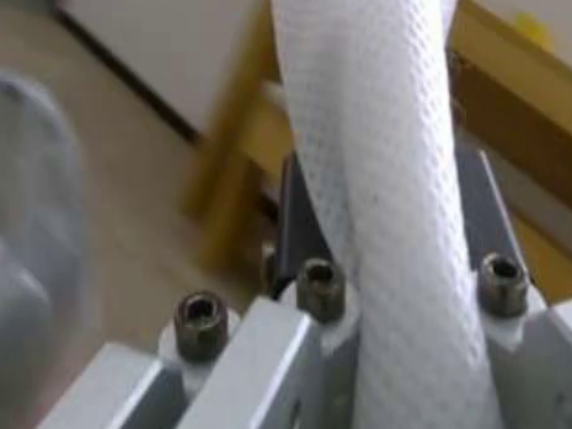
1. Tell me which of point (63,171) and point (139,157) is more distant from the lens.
point (139,157)
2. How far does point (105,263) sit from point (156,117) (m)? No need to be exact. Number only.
1.0
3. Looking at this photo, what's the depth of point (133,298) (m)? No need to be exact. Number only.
1.3
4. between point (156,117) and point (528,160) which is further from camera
point (156,117)
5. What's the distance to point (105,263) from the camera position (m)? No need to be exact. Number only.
1.3
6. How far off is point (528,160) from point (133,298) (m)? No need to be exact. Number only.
1.2
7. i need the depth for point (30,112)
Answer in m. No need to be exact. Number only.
0.4
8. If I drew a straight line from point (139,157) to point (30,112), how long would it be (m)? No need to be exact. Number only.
1.5
